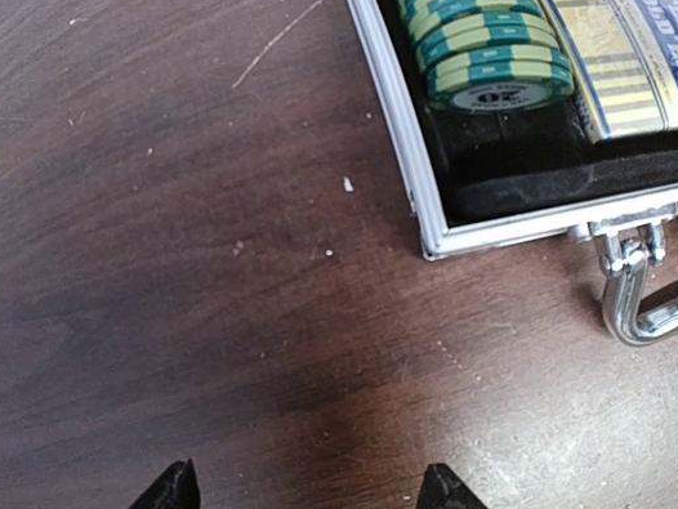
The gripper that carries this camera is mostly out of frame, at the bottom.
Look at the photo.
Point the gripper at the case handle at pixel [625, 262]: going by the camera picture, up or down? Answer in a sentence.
Aiming the end effector at the case handle at pixel [625, 262] requires, in the camera image, a move up.
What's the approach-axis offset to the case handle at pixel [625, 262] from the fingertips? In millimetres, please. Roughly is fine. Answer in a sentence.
The forward distance from the fingertips along the gripper's axis to the case handle at pixel [625, 262] is 19 mm.
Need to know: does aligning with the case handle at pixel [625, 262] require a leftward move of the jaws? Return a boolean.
false
